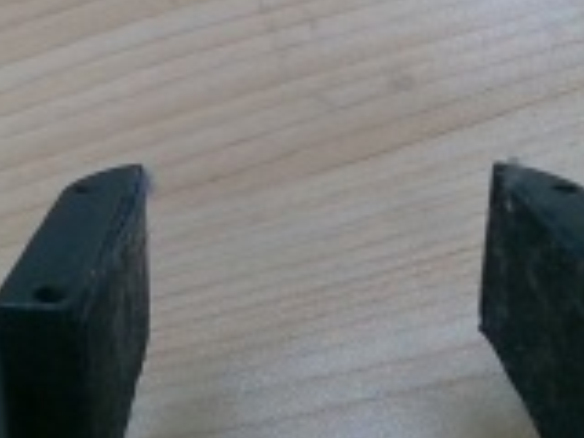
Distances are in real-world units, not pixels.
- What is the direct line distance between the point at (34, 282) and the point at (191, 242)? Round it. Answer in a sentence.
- The point at (34, 282) and the point at (191, 242) sit about 7 cm from each other.
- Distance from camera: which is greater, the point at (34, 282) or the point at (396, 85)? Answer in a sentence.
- When the point at (34, 282) and the point at (396, 85) are compared by camera distance, the farther is the point at (396, 85).
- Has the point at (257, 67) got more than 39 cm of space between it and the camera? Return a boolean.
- False
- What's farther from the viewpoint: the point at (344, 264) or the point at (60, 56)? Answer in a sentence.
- In this photo, of the point at (344, 264) and the point at (60, 56), the more distant one is the point at (60, 56).
